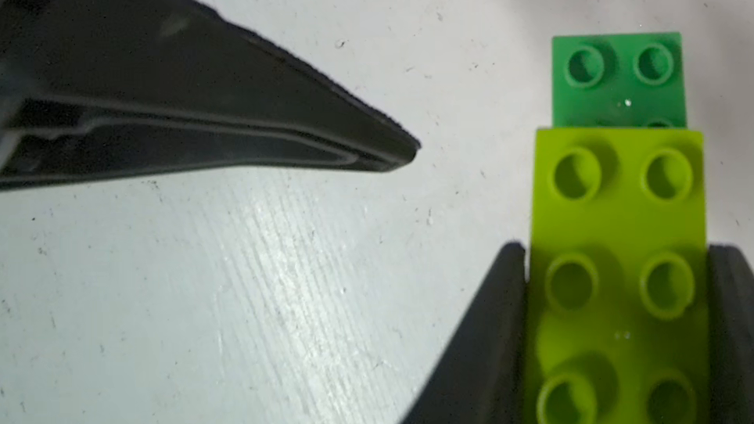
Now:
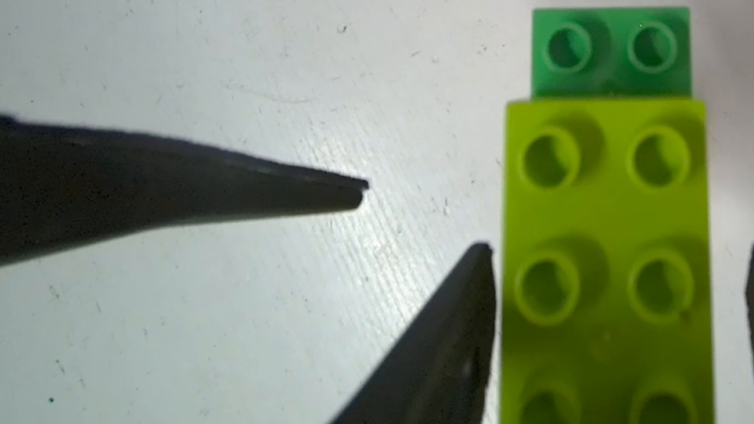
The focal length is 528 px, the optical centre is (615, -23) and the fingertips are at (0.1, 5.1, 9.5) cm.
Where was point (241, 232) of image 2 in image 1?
[220, 239]
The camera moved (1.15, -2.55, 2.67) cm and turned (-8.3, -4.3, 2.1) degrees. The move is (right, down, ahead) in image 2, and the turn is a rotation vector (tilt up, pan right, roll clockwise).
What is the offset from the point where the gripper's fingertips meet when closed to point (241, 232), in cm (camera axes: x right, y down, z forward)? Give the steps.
Match in image 1: (220, 239)
Lens distortion: small
Corrected for the turn = (220, 239) rotated by (8.3, 4.3, -2.1) degrees = (306, 151)
Disparity in y = 151 - 232 = -81 px
Pixels from centre = 151 - (-23) = 174 px
Depth = (focal length × move down - pixels from centre × move ahead) / disparity = (528 × (-2.55) - 174 × 2.67) / (-81) = (-1346.4 - 464.58) / (-81) = -1810.98 / (-81) = 22.4 cm
Right of the camera ≈ -16.0 cm
Down from the camera ≈ 10.2 cm
Offset = (right, down, depth) - fingertips = (-16.0, 10.2, 22.4) - (0.1, 5.1, 9.5) = (-16.1, 5.1, 12.9) cm
Would the fingertips close on that exact spot? no
